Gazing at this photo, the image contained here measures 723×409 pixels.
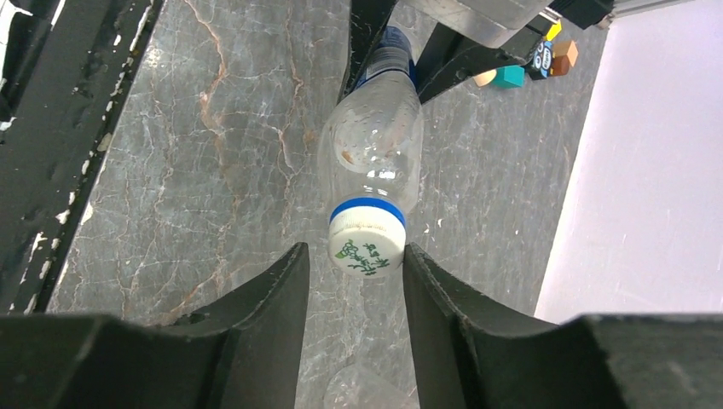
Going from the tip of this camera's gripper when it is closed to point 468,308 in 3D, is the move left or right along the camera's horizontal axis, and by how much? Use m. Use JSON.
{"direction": "right", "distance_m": 0.026}

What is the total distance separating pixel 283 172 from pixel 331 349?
190mm

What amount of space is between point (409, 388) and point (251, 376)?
0.461m

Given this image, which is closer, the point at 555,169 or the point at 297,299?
the point at 297,299

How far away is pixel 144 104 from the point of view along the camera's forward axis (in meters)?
0.244

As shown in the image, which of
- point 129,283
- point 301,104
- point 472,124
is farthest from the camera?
point 472,124

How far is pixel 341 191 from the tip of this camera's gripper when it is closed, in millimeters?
25

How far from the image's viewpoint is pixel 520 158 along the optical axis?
0.569 m

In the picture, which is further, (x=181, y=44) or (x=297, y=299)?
(x=181, y=44)

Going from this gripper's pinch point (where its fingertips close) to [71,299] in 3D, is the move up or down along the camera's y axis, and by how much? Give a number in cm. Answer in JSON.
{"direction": "down", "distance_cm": 4.3}

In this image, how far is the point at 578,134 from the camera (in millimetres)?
697

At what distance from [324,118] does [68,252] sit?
21.4 centimetres

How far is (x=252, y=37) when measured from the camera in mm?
284

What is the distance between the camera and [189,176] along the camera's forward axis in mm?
268

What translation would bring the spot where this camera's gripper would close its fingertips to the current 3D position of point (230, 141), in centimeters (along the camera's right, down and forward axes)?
(-9.8, -6.6, 13.4)

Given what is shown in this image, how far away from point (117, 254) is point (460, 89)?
0.396m

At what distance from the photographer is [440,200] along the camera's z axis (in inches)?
17.98

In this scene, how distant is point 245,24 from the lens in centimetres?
28.0

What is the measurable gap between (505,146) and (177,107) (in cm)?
44.0

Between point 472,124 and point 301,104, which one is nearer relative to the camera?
point 301,104

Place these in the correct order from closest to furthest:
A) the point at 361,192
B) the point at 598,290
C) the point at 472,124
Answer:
the point at 361,192
the point at 472,124
the point at 598,290

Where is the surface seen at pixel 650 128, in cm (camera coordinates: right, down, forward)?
(52.2, -13.9, 65.4)

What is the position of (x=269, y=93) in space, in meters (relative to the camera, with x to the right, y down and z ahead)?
(-0.073, -0.092, 0.299)

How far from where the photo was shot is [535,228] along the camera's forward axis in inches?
24.86

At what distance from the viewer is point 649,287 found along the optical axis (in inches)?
23.42

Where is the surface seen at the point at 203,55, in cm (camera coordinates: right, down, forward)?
(-11.2, -10.8, 26.3)

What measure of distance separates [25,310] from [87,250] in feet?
0.149
